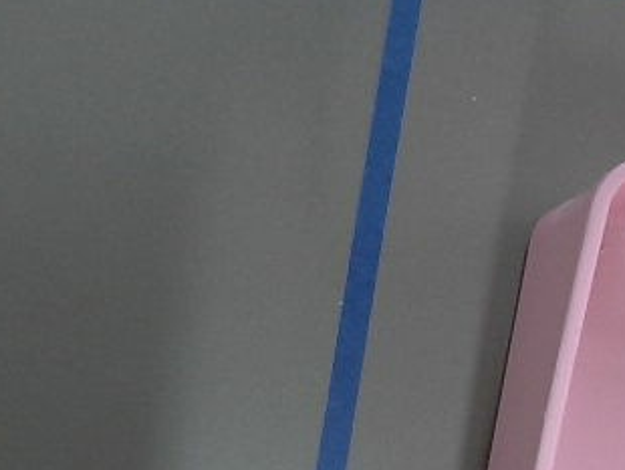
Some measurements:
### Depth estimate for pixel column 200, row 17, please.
Approx. 31.7cm.

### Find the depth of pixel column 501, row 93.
Approx. 31.5cm.

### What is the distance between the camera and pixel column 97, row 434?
Approx. 31.9cm.

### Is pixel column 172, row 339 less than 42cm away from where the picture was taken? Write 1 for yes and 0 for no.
1

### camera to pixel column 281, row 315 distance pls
Approx. 31.7cm.

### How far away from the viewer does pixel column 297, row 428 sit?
Approx. 31.8cm.

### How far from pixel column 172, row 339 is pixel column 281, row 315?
Approx. 3.7cm.

